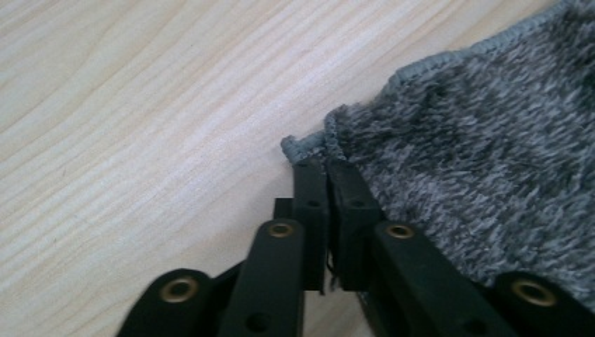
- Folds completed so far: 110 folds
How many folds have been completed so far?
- So far, 110 folds have been completed.
- Could you check which is nearer to the camera, point (497, 32) or point (228, 313)? Answer in JSON.
- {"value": "point (228, 313)"}
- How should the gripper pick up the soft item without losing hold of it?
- Pinch a corner or edge firmly between the jaws and lift slowly so it doesn't slip out.
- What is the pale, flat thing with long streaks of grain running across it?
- It is a light wood-grain surface, likely a tabletop.
- How far into the scene is the grey fleecy cloth seen at (483, 160), counting from the camera (centimeters)? Answer in JSON.
- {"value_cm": 9.6}
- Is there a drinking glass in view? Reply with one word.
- No
- Which is nearer to us in this shot, the table seen at (142, 127) or point (257, 249)? Answer in JSON.
- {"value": "point (257, 249)"}
